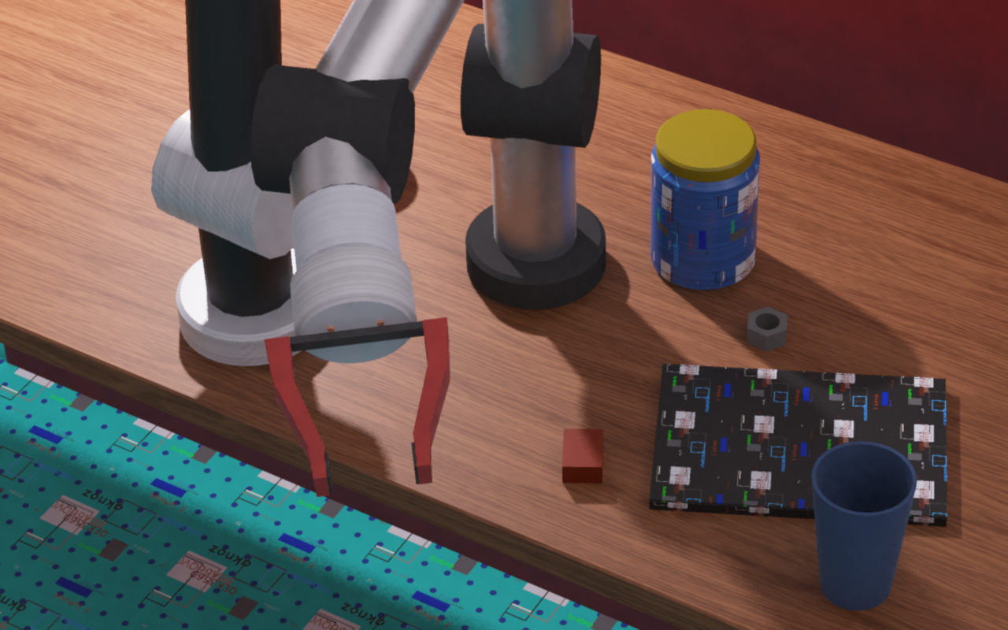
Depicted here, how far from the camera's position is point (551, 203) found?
7.660 ft

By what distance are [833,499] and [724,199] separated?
319 mm

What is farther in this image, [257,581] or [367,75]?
[257,581]

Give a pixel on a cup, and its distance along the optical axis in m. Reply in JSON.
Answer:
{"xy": [861, 520], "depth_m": 2.040}

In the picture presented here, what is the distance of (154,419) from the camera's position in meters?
3.587

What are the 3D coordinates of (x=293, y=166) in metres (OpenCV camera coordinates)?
(-0.148, -0.104, 1.997)

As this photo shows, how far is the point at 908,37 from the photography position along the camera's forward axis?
8.446 feet

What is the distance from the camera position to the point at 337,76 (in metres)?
2.009

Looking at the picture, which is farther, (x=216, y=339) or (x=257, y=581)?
(x=257, y=581)

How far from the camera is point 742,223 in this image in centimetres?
235.0

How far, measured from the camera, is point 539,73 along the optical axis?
7.345ft

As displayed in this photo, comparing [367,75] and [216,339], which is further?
[216,339]

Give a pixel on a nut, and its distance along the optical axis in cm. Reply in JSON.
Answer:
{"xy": [768, 322], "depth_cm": 235.0}

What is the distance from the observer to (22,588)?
3391 millimetres

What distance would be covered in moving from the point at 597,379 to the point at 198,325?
1.081 feet

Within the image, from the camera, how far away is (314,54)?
2656 mm

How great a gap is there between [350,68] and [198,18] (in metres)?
0.203

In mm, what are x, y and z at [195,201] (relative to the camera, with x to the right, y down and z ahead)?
(-244, -90, 2251)

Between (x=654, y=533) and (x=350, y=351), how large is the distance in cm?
34.9
